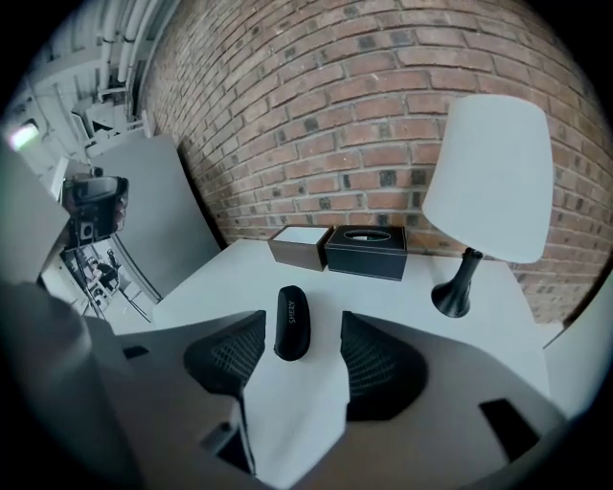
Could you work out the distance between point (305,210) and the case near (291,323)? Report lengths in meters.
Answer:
Around 0.378 m.
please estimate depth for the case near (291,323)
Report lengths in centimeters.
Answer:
25.2 cm or so.
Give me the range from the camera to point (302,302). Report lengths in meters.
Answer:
It's about 0.296 m away.
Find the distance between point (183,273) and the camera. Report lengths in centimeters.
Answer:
71.7 cm or so.
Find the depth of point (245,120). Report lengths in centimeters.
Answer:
The depth is 40.4 cm.
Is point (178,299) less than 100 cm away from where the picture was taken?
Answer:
yes
